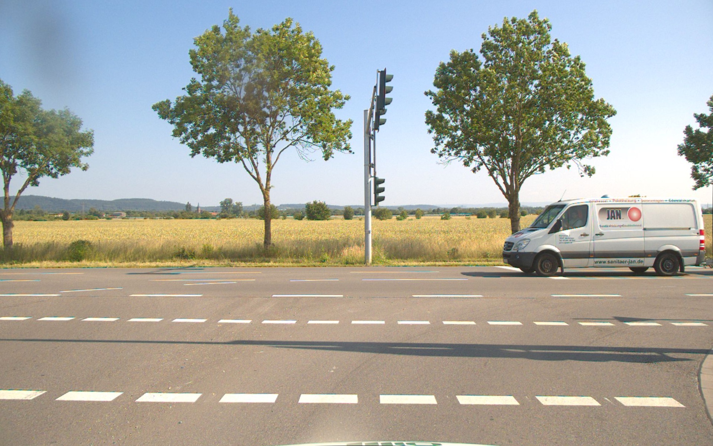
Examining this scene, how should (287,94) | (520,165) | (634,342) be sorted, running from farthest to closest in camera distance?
(287,94)
(520,165)
(634,342)

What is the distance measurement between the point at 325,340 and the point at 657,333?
15.0 feet

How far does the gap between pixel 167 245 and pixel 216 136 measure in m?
7.16

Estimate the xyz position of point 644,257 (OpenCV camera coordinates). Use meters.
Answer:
(8.45, 1.08, 17.95)

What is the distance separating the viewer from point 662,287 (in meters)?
14.3

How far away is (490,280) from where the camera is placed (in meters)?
16.4

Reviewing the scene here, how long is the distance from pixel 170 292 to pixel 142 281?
3.47 meters

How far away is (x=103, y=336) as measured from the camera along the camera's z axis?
7902 mm

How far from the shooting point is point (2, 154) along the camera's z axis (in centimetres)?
3253

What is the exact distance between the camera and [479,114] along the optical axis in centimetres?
3355

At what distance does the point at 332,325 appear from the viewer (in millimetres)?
8873

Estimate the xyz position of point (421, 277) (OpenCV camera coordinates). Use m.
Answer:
(1.72, 1.61, 17.39)

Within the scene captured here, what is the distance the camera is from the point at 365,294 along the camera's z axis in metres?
13.0

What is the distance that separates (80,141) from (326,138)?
15380mm

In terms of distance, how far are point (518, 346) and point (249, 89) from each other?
82.2 feet

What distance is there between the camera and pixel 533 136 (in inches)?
1316

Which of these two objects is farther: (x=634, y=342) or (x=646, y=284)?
(x=646, y=284)

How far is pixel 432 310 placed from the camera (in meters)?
10.5

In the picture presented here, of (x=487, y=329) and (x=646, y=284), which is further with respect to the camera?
(x=646, y=284)

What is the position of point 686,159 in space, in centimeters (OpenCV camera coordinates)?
(1907, -334, 3525)

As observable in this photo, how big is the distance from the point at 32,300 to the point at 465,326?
8633 mm

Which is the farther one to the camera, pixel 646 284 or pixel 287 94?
pixel 287 94

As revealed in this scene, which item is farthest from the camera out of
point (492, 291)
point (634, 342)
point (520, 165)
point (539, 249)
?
point (520, 165)
